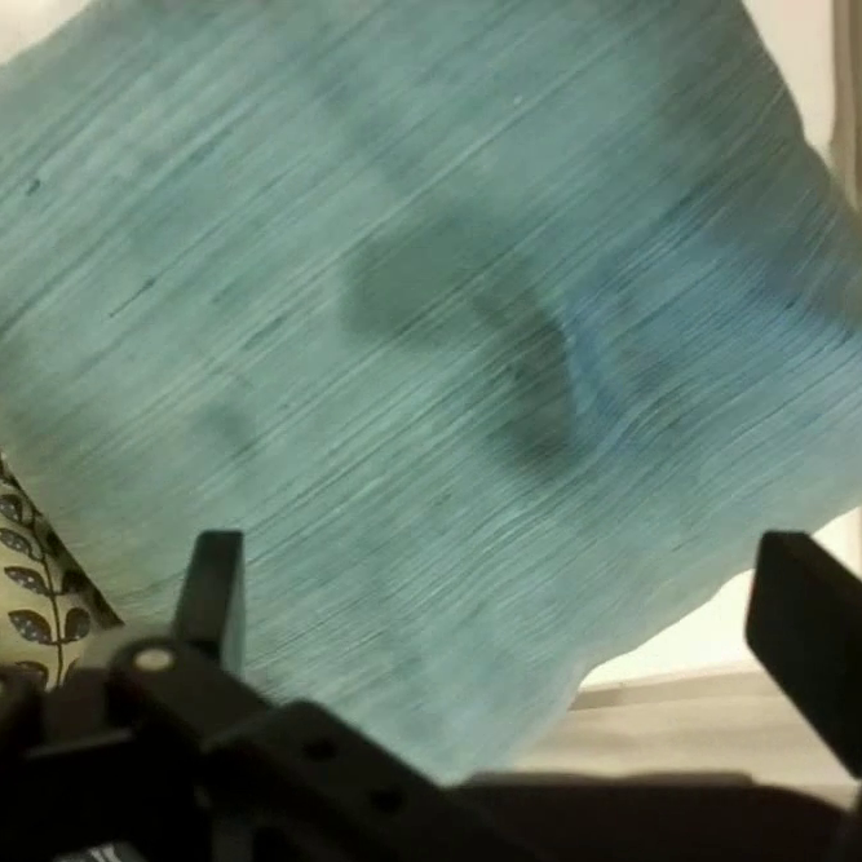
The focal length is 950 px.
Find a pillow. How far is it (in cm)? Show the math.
Position in the image: (396, 282)
Edges: (57, 526), (763, 50)
Size in pixels = sqrt((763 - 57)^2 + (526 - 50)^2) = 851 px
Real size ≈ 33.3 cm
Depth = focal length * real size / size in pixels = 950 * 33.3 / 851 = 37.2 cm
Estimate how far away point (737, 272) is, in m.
0.371
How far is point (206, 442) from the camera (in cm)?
37.6
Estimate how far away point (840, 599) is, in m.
0.133
